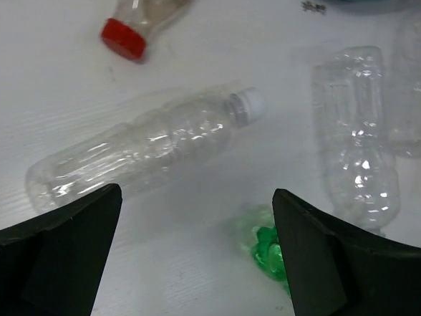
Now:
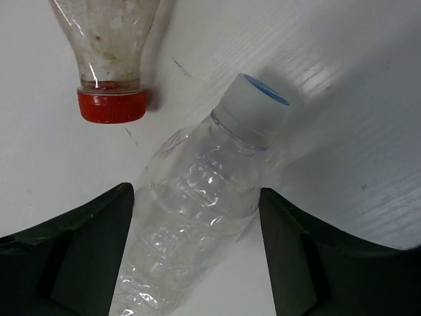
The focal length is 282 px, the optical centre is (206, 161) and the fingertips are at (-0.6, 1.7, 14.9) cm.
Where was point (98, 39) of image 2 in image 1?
[147, 1]
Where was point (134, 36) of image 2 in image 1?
[164, 12]
